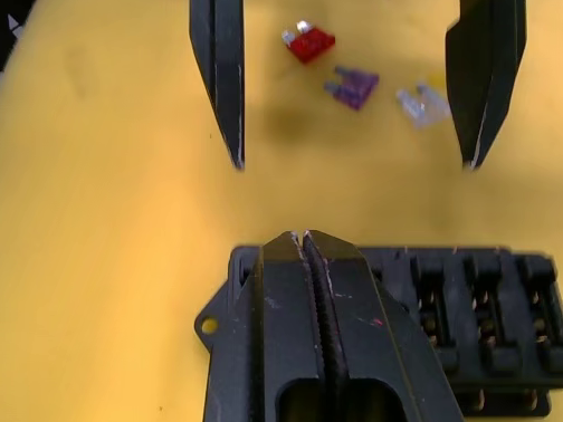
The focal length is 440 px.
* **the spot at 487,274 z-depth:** 12.0 cm.
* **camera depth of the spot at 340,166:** 16.9 cm.
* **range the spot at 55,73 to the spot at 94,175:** 5.5 cm.
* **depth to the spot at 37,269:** 14.4 cm.
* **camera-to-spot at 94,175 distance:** 16.0 cm.
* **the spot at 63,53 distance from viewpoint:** 18.3 cm.
